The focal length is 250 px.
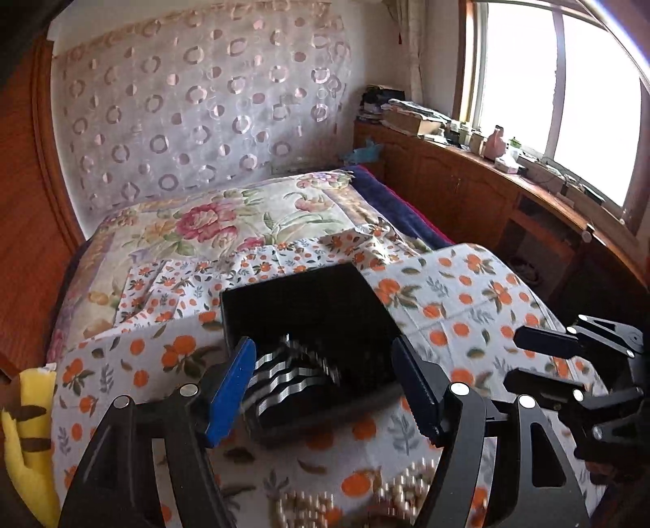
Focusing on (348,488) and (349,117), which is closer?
(348,488)

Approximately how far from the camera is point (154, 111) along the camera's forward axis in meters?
1.153

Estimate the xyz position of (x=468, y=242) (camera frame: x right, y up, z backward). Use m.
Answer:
(0.847, 0.202, -1.296)

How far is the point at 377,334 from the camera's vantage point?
20.9 centimetres

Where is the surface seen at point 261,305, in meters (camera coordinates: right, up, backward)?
(-0.058, -0.026, -0.220)

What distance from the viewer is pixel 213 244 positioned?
815 millimetres

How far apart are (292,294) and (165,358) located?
15.1cm

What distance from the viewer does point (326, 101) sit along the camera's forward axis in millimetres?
1646

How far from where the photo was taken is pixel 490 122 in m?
1.258

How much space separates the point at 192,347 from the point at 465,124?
196.9cm

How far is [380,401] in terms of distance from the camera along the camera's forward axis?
6.51 inches

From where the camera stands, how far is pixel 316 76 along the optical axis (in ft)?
4.844

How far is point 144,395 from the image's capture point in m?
0.174

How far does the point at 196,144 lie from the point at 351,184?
122.0cm

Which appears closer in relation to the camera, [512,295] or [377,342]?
[377,342]

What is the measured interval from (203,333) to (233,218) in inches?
31.36

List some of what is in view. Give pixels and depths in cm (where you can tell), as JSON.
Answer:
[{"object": "orange-print cloth", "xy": [467, 309], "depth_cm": 27.1}, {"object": "box", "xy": [309, 309], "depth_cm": 24.2}, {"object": "pearls", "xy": [401, 493]}]

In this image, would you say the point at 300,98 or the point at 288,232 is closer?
the point at 288,232
